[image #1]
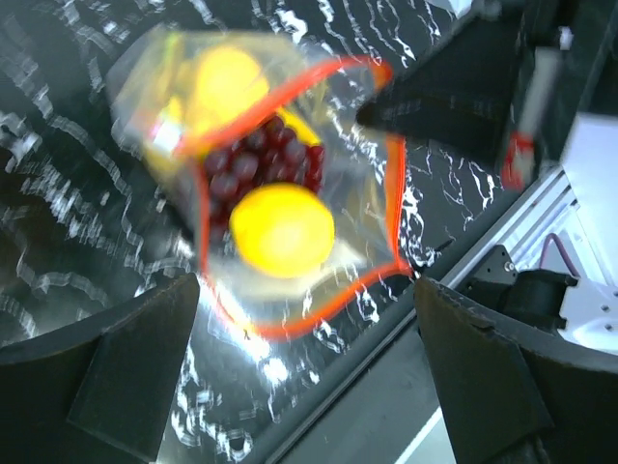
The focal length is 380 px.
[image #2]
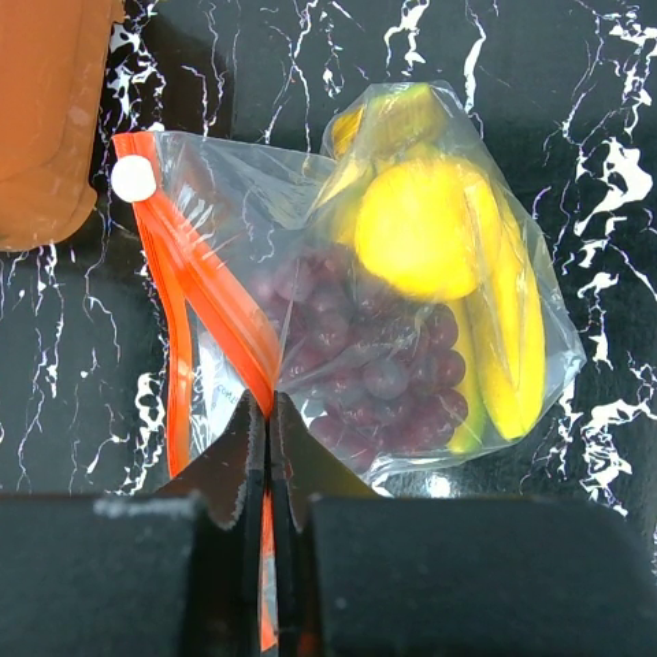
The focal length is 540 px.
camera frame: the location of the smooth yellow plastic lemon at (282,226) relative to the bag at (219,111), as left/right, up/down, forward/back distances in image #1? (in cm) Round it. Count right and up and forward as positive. (+5, -8, -1)
